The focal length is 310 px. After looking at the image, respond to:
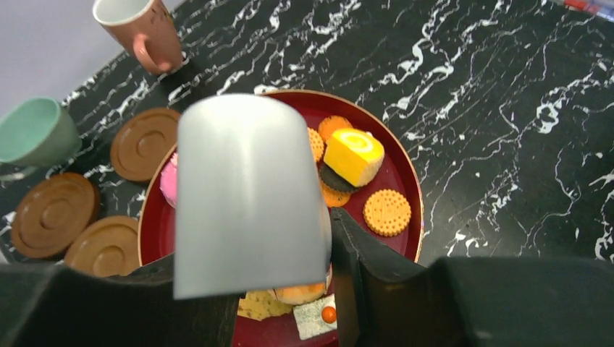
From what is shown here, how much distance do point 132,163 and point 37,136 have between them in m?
0.141

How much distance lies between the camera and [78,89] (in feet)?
1.589

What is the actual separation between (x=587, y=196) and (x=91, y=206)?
0.548m

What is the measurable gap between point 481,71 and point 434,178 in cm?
16.4

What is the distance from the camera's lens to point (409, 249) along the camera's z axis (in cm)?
30.2

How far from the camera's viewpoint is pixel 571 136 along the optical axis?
0.341 m

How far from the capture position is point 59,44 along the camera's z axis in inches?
19.03

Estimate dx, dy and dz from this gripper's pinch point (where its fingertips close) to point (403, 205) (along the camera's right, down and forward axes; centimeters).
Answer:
(10.6, 1.2, 17.2)

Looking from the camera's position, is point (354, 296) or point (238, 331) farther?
point (238, 331)

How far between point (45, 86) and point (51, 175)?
0.592 ft

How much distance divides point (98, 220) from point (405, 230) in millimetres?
361

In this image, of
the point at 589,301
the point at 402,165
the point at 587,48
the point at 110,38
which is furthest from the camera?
the point at 110,38

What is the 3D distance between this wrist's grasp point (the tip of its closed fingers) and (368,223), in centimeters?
18.6

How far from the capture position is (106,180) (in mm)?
405

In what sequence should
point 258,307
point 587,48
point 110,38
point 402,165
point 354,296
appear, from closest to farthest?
point 354,296
point 258,307
point 402,165
point 587,48
point 110,38

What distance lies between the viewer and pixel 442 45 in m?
0.418

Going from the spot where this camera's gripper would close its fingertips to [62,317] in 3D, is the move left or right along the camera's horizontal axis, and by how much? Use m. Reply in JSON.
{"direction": "left", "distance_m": 0.021}

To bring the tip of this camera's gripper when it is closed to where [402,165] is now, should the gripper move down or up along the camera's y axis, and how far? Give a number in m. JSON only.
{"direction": "up", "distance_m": 0.030}

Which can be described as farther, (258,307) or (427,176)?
(427,176)

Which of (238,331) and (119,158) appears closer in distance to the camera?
(238,331)

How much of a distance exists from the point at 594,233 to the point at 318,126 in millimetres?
297

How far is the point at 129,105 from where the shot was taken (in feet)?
1.490

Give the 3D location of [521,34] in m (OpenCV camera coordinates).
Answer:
(0.281, -0.187, 0.408)

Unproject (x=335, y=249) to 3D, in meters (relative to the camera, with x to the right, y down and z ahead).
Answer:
(0.010, 0.027, 0.117)

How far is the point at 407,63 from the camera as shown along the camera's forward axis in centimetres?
41.4

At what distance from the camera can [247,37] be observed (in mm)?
478

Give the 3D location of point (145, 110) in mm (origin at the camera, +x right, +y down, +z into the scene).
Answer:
(-221, -90, 427)
